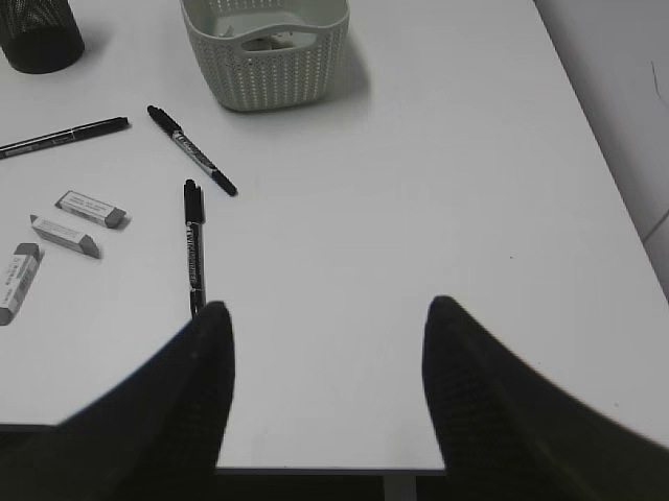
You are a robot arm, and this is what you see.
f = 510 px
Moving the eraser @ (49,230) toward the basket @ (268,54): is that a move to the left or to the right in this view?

right

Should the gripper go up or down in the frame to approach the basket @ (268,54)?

up

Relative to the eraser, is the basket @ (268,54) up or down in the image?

up

